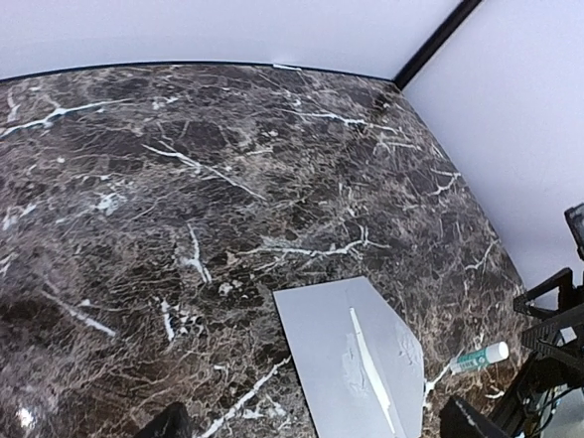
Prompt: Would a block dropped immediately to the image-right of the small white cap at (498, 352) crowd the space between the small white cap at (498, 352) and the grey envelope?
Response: no

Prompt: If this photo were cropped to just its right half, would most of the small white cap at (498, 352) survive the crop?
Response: yes

